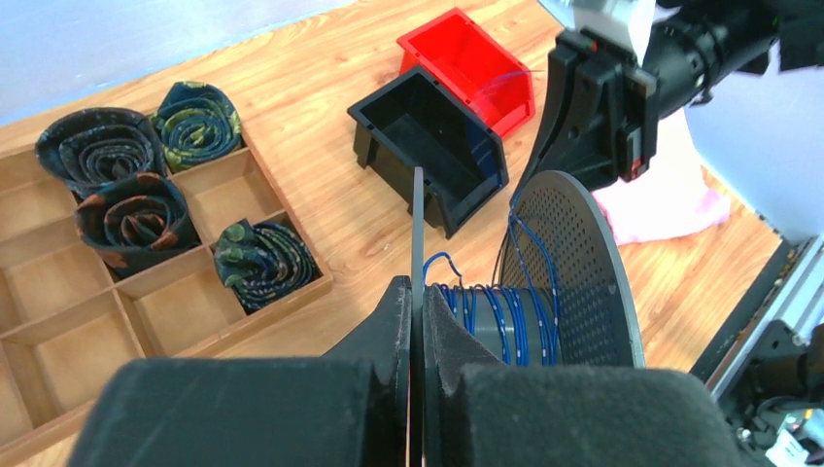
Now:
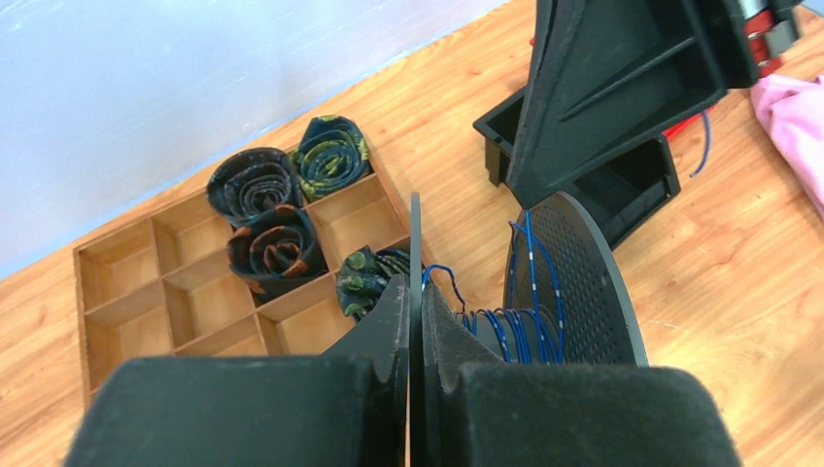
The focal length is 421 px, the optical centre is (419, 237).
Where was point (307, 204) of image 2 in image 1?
[171, 174]
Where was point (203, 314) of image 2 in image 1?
[31, 294]
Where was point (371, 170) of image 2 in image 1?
[244, 144]
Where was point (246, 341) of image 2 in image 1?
[96, 322]
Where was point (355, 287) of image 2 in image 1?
[234, 259]
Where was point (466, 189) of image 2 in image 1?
[336, 169]
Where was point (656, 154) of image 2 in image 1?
[494, 150]
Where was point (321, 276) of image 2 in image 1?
[192, 249]
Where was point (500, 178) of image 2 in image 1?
[368, 161]
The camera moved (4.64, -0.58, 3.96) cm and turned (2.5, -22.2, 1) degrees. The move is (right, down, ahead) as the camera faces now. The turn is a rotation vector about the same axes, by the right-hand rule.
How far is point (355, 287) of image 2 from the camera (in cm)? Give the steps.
Match in image 1: (234, 259)
Lens distortion: small
Corrected for the turn = (234, 259) rotated by (-2.5, 22.2, -1) degrees = (408, 277)
Shift in x = 408 - 355 = 53 px
Pixels from centre = 408 - 419 = -11 px
Depth = (focal length × move right - pixels from centre × move ahead) / shift = (421 × 4.64 - (-11) × 3.96) / 53 = (1953.44 - (-43.56)) / 53 = 1997 / 53 = 37.7 cm
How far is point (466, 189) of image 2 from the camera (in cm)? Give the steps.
Match in image 1: (336, 169)
Lens distortion: small
Corrected for the turn = (336, 169) rotated by (-2.5, 22.2, -1) degrees = (500, 188)
Shift in x = 500 - 466 = 34 px
Pixels from centre = 500 - 419 = 81 px
Depth = (focal length × move right - pixels from centre × move ahead) / shift = (421 × 4.64 - 81 × 3.96) / 34 = (1953.44 - 320.76) / 34 = 1632.68 / 34 = 48.0 cm
